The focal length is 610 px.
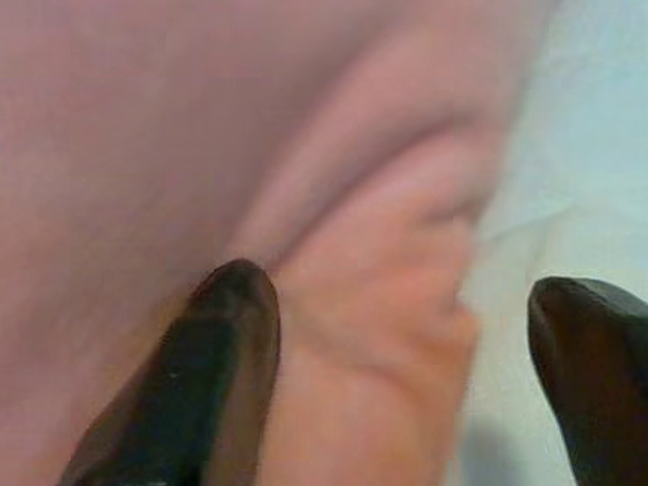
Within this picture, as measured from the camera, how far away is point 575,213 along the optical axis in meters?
0.186

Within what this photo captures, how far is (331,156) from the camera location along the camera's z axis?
0.119 m

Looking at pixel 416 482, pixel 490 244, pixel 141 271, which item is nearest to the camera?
pixel 141 271

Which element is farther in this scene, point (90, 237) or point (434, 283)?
point (434, 283)

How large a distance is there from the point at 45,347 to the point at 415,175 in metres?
0.080

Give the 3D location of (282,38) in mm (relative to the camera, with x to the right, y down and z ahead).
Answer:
(-7, -33, 97)

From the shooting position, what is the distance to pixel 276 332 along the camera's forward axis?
0.310 ft

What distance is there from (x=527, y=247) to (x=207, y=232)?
10.7cm

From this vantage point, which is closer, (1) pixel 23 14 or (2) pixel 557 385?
(1) pixel 23 14

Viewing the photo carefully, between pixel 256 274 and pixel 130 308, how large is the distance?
20 mm

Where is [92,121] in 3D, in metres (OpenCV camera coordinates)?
(-0.030, -0.016, 0.080)

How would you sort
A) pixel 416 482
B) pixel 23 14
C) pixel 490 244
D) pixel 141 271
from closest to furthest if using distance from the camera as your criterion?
pixel 23 14
pixel 141 271
pixel 416 482
pixel 490 244

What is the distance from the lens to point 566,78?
0.237 m

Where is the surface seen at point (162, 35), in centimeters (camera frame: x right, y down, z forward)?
(-2.2, -2.8, 8.2)

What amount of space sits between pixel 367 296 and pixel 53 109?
2.75 inches

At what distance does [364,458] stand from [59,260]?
63 millimetres

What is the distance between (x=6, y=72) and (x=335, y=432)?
0.076 m

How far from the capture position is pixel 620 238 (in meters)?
0.179

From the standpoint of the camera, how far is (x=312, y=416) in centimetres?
10.9

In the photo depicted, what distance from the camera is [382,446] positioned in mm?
113

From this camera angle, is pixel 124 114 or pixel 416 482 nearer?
pixel 124 114

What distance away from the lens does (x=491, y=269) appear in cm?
16.6

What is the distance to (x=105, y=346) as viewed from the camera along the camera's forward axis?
92 millimetres
